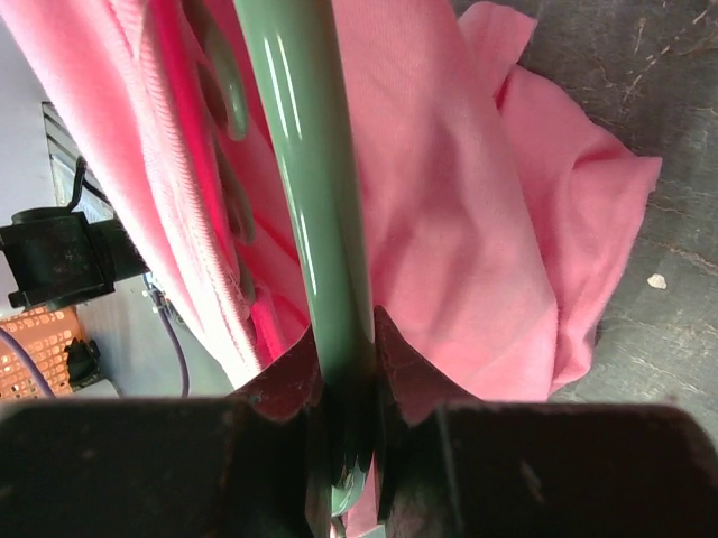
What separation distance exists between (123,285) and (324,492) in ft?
1.93

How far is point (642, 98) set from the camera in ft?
0.58

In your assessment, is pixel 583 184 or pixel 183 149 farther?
pixel 583 184

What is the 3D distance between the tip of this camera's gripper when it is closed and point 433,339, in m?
0.11

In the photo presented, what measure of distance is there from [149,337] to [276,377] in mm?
568

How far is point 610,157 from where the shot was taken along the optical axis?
0.611 ft

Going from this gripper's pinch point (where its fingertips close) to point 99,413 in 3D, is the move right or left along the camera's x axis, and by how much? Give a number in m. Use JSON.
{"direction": "left", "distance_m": 0.018}

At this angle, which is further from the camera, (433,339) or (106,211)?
(106,211)

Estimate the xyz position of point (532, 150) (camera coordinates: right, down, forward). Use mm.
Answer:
(82, -56, 205)

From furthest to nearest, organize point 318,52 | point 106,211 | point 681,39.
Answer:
point 106,211 → point 681,39 → point 318,52

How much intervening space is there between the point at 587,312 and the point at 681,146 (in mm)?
80

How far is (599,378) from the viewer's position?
22.1cm

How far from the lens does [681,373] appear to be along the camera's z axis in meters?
0.20

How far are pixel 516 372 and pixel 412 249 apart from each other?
9.2cm

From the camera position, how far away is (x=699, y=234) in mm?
178

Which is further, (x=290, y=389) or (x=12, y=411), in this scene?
(x=290, y=389)

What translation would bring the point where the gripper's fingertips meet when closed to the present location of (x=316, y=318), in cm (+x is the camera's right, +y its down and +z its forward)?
(-0.6, -0.8, -6.6)

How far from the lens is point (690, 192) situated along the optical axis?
0.17 meters

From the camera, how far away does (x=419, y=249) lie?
224 millimetres

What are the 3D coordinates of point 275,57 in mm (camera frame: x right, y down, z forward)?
(-12, -29, 60)

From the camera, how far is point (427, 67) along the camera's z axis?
0.624ft

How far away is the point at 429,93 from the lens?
0.20 metres

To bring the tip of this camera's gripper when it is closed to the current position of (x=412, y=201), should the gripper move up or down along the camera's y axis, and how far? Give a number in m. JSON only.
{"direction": "up", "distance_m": 0.051}

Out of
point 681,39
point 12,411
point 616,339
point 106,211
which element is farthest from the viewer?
point 106,211

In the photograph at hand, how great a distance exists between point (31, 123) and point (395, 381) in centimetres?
72.9

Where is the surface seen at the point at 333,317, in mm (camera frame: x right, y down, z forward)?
(-5, 9, 82)
